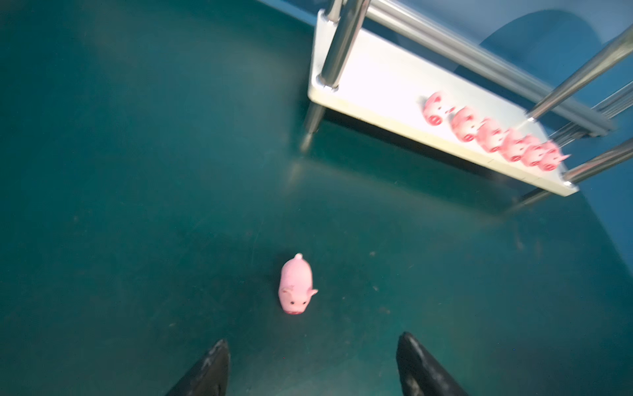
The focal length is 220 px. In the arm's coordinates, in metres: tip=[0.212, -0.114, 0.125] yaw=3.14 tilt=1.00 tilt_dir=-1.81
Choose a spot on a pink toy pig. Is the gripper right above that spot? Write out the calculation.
Pink toy pig: pixel (297, 292)
Where the gripper would land: (263, 346)
Error right in the picture ≈ 0.022 m
Error up in the picture ≈ 0.039 m
Picture right, in the arm's axes = (cos(yaw), sin(yaw)) = (cos(3.14), sin(3.14)) = (-1.000, 0.002)
Picture up, in the arm's axes = (-sin(yaw), cos(yaw)) = (-0.002, -1.000)
Move = error right × picture right + error up × picture up = 0.022 × (-1.000, 0.002) + 0.039 × (-0.002, -1.000) = (-0.022, -0.039) m
New position = tip + move = (0.212, -0.114) + (-0.022, -0.039) = (0.190, -0.153) m
Length of the move = √((-0.022)² + (-0.039)²) = 0.045 m
Lined up (within 0.02 m)? 0.045 ≥ 0.02, so no
